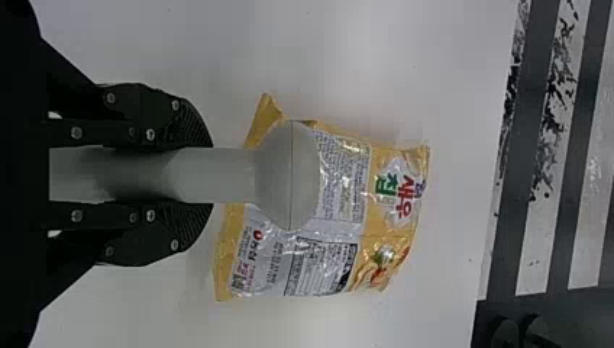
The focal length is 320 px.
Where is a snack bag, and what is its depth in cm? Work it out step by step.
Pixel: (342, 255)
Opposite edges: (302, 295), (341, 130)
Size in pixels = √((341 − 302)² + (295 − 130)²) = 170 px
Actual size ≈ 15.2 cm
Distance from the camera = focal length × actual size ÷ size in pixels = 320 × 15.2 ÷ 170 = 28.6 cm
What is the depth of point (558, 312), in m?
2.33
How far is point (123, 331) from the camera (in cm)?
26.4
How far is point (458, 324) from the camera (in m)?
0.49
